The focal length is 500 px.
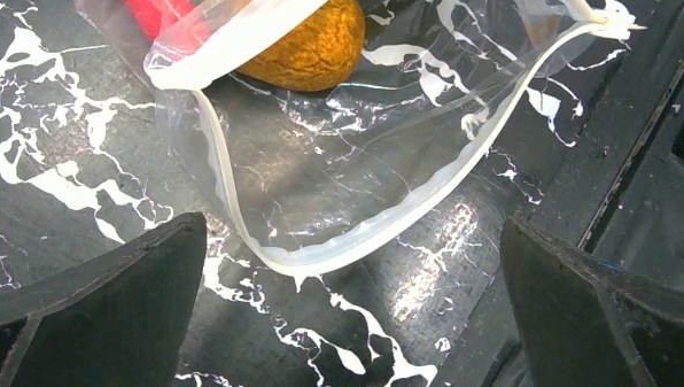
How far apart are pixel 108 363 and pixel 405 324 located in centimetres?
15.3

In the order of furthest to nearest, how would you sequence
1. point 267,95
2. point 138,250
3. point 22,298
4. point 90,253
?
1. point 267,95
2. point 90,253
3. point 138,250
4. point 22,298

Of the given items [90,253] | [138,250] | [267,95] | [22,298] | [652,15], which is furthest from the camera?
[652,15]

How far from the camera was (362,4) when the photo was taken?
0.26m

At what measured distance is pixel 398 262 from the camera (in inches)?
9.16

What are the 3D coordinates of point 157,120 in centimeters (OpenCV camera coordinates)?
(-8.5, -3.4, 23.0)

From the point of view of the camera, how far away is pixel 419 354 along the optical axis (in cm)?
22.5

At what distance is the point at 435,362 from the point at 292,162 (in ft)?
0.37

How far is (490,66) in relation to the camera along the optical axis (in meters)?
0.26

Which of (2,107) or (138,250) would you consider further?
(2,107)

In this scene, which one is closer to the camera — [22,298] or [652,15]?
[22,298]

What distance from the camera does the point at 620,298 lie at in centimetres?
8.5

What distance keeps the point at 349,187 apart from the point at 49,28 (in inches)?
6.33

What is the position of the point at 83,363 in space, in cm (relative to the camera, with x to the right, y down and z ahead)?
(-4.4, 2.9, 8.7)

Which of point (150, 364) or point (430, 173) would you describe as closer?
point (150, 364)

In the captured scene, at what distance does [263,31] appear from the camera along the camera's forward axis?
0.13m

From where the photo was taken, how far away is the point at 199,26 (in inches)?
5.27

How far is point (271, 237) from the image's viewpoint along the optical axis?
22.8cm

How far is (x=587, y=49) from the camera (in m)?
0.27

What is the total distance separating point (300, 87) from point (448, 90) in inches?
3.14

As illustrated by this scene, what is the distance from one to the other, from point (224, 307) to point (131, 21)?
0.14 meters

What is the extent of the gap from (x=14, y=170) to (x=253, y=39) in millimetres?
152

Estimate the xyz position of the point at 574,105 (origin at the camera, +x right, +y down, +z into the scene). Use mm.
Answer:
(126, -48, 262)
